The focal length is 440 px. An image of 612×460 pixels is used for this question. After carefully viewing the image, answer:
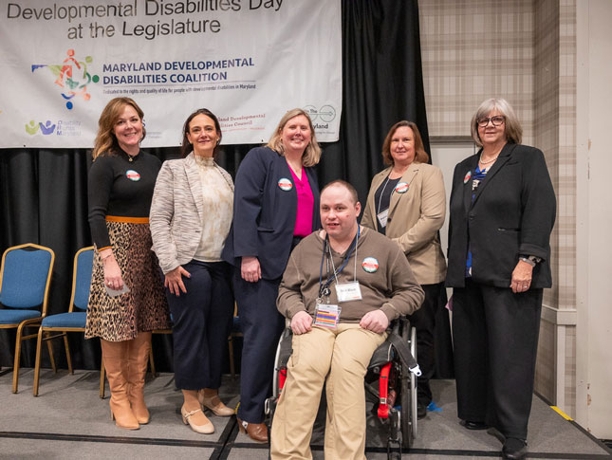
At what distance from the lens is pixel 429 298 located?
7.48ft

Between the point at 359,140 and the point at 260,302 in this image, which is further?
the point at 359,140

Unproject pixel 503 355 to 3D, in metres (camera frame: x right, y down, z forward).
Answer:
(0.88, 0.56, 1.96)

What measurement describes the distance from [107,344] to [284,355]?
1001mm

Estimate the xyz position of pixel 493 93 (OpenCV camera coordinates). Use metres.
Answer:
(1.35, -0.98, 3.14)

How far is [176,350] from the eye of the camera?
2.19 m

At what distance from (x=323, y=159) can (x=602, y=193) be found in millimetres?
1816

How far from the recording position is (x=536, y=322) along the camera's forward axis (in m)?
1.95

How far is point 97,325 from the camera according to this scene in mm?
2178

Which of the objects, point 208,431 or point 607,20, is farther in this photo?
point 607,20

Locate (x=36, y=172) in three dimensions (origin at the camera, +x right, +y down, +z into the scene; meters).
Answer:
(-2.07, -0.44, 3.36)

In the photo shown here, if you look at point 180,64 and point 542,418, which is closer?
point 542,418

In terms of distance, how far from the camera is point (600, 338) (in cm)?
281

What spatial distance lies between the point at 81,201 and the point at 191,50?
1.39 metres

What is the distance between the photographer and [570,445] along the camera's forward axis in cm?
205

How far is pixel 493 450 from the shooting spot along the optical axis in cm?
198

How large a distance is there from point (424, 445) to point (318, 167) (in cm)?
190

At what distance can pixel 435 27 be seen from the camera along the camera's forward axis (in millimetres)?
3154

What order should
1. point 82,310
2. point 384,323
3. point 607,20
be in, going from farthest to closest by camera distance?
point 82,310 > point 607,20 > point 384,323

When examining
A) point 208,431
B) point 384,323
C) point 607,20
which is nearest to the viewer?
point 384,323

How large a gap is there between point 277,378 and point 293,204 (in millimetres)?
783

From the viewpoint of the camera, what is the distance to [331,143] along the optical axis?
311 cm

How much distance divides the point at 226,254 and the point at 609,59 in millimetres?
2691
